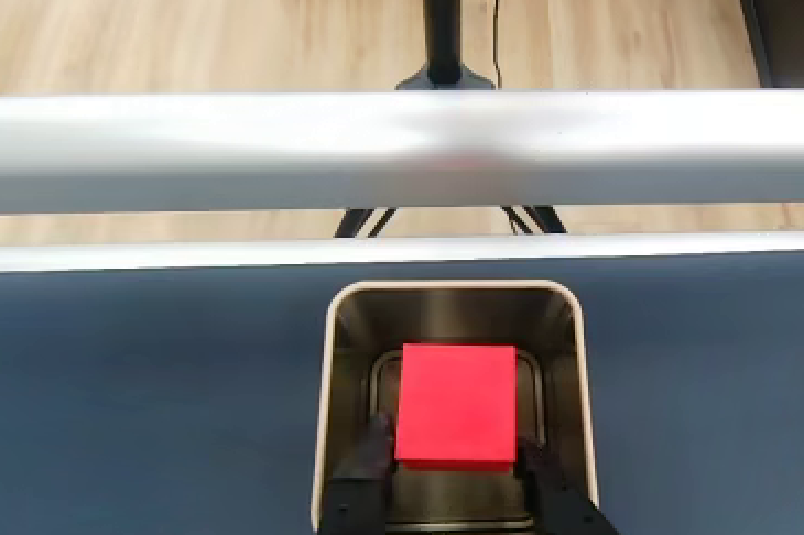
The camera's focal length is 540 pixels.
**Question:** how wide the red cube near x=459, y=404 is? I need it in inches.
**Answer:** 1.3 inches

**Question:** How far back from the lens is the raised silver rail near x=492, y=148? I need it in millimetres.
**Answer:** 168 millimetres

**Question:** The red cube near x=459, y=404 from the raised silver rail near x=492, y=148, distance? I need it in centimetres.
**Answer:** 7.9 centimetres

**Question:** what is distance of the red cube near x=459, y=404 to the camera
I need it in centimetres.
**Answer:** 15.0 centimetres

